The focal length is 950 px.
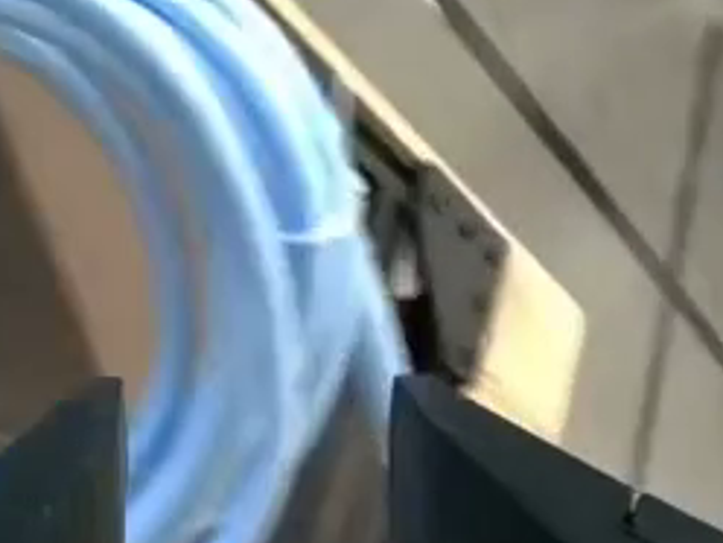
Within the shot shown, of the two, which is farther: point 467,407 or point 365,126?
point 365,126

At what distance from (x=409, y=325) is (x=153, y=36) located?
0.736ft

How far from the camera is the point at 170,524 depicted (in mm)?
170

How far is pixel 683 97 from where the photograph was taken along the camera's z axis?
3216mm

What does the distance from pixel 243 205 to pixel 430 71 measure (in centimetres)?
206.2

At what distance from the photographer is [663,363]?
2.997m

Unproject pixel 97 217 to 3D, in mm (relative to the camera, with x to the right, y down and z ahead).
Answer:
(-73, -15, 257)

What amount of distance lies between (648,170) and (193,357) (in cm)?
297.5

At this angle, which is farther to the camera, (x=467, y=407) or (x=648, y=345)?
(x=648, y=345)

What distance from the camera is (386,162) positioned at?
349 mm

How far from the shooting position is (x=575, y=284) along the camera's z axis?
262.2 cm

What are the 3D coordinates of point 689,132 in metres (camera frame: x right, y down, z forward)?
(1.012, -0.438, 3.240)

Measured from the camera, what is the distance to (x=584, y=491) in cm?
8.4

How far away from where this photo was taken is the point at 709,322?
10.732 ft

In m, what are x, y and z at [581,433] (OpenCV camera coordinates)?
(0.553, 0.419, 2.609)

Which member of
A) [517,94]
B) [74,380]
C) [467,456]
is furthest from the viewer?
[517,94]

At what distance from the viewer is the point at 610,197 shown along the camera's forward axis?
279.5cm

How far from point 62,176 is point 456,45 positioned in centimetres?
208.7

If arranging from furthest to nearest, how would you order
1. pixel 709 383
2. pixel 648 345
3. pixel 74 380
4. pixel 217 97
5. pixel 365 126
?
pixel 709 383
pixel 648 345
pixel 365 126
pixel 74 380
pixel 217 97

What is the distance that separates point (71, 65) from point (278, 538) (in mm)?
188

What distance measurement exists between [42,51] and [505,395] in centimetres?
31.6

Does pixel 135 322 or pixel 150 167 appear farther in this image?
pixel 135 322

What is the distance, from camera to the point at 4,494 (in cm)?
7.3
